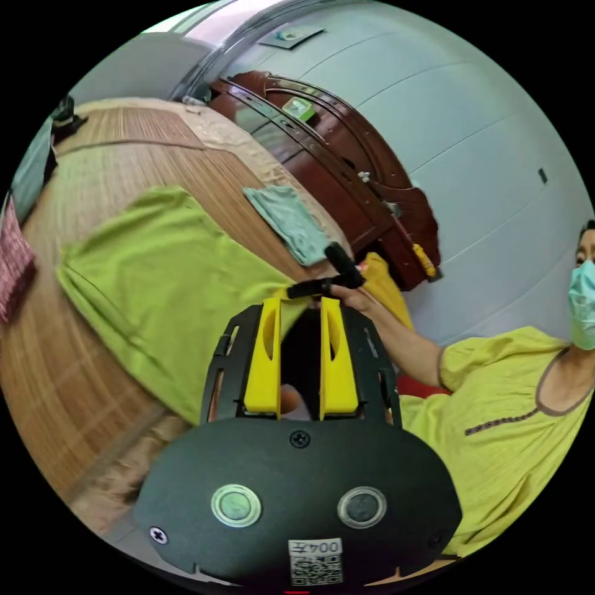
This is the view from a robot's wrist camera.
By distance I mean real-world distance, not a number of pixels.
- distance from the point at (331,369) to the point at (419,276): 129.6 centimetres
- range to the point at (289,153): 88.4 centimetres
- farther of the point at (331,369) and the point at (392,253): the point at (392,253)
